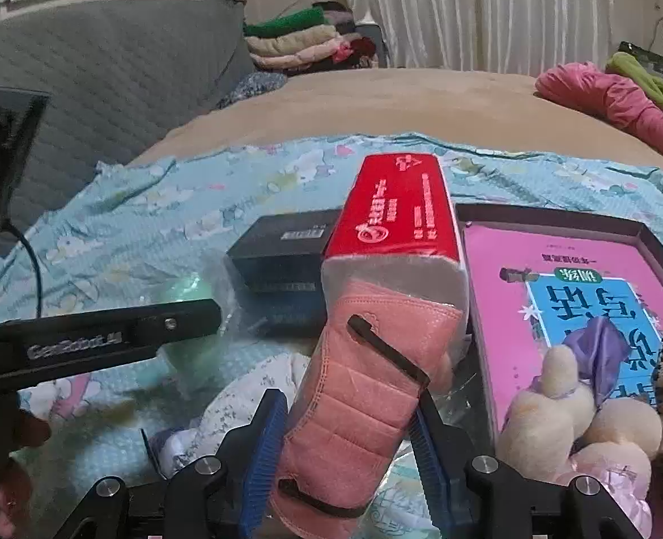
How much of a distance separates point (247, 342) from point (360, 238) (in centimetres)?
12.7

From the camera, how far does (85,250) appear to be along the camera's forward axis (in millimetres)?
407

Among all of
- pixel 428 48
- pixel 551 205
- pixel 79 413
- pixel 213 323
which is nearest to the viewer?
pixel 213 323

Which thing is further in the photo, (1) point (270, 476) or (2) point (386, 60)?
(2) point (386, 60)

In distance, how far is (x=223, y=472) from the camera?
70 millimetres

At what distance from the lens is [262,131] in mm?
716

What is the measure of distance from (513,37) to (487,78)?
60.69 inches

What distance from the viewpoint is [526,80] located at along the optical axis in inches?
47.68

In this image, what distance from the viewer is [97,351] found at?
8.9 centimetres

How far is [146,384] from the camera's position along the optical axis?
22.2 cm

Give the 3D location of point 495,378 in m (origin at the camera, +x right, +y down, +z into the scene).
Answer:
(0.099, 0.064, 0.188)

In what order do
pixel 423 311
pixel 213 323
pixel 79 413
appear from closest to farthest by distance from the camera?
1. pixel 423 311
2. pixel 213 323
3. pixel 79 413

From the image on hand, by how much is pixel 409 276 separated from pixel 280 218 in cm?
14.1

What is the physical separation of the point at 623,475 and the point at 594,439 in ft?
0.09

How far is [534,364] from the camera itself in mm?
190

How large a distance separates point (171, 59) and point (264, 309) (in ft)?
3.90

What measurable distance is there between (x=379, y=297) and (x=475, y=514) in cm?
7.4

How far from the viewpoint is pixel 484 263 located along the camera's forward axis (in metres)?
0.27

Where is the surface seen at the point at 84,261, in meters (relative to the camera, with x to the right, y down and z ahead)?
(-0.330, -0.021, 0.383)

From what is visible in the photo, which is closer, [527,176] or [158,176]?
[527,176]

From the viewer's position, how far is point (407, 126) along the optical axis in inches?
24.48

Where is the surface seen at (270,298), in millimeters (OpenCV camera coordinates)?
(-43, 20, 243)

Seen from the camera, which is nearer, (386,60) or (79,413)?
(79,413)
